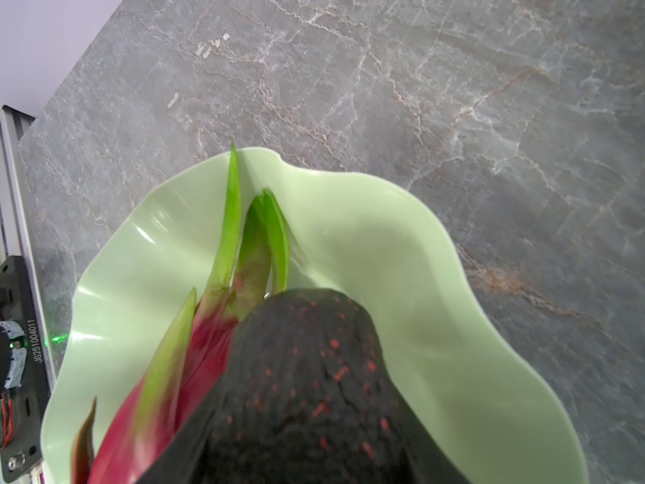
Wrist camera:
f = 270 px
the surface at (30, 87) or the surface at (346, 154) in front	the surface at (346, 154)
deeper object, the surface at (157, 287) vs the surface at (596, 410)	the surface at (157, 287)
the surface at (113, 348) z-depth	15 cm
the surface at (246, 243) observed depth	13 cm
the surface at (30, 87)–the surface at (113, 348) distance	41 cm
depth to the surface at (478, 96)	15 cm
